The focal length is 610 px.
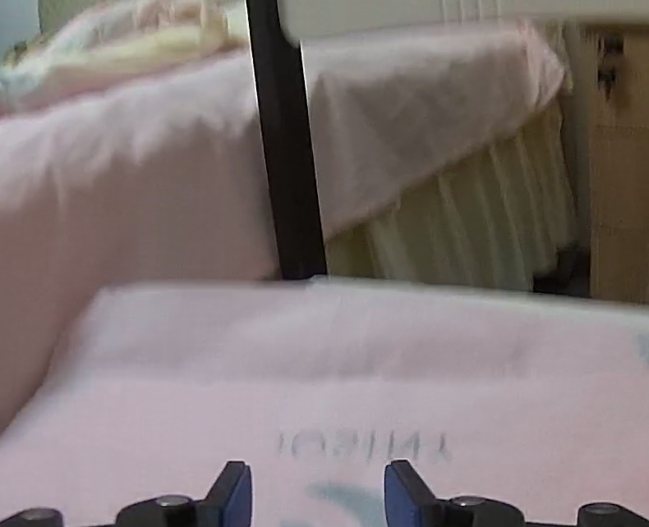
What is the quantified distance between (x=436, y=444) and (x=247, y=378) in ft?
0.37

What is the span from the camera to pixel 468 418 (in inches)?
10.51

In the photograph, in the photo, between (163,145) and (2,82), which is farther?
(2,82)

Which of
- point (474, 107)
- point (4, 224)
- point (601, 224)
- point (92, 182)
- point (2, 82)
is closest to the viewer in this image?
point (4, 224)

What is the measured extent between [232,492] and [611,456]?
0.602ft

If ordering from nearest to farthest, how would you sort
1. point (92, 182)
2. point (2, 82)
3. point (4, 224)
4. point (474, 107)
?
point (4, 224)
point (92, 182)
point (2, 82)
point (474, 107)

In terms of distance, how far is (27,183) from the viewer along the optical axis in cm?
26.3

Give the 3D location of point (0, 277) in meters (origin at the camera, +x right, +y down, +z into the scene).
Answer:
(-0.141, 0.003, 0.241)

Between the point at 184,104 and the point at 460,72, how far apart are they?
300 mm

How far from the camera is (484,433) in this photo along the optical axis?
0.26 m

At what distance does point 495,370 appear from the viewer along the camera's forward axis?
0.976 feet

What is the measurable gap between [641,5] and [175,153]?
307 millimetres

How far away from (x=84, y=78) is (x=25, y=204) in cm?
20.0

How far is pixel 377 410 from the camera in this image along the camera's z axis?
282 millimetres

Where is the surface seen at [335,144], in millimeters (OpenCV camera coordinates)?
(8, -84, 423)

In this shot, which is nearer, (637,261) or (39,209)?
(39,209)

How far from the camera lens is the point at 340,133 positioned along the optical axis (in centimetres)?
42.8

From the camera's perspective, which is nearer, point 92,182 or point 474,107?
point 92,182

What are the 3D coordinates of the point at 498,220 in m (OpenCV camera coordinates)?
(0.178, -0.047, 0.610)

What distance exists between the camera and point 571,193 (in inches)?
30.95

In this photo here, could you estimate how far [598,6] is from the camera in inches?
13.84

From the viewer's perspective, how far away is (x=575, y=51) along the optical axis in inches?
32.72

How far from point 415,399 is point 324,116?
219 mm
